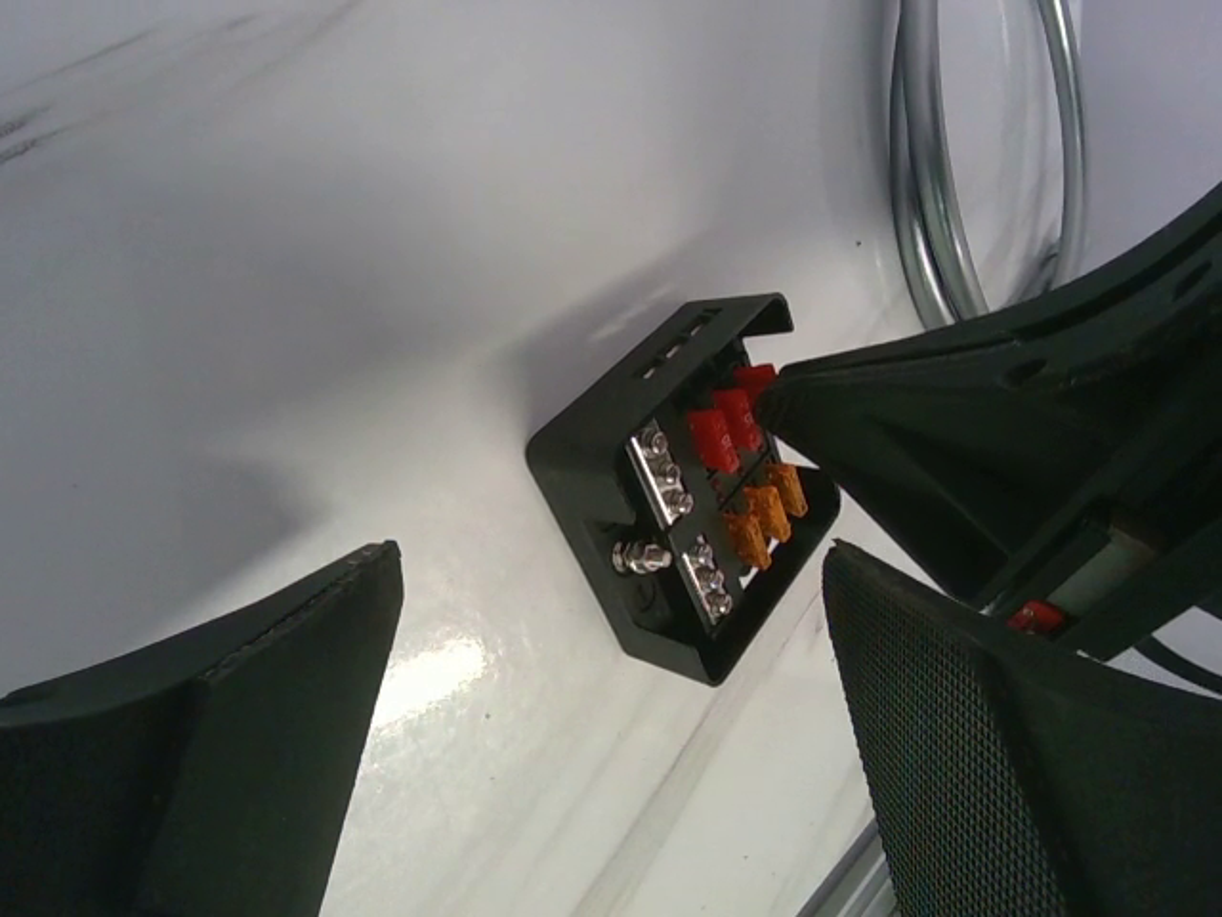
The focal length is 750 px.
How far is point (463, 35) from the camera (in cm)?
17.5
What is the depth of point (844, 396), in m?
0.198
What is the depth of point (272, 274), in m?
0.149
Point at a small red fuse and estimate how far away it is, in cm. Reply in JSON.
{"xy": [711, 430], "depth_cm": 20.4}
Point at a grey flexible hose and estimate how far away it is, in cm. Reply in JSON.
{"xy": [936, 256], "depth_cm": 33.9}
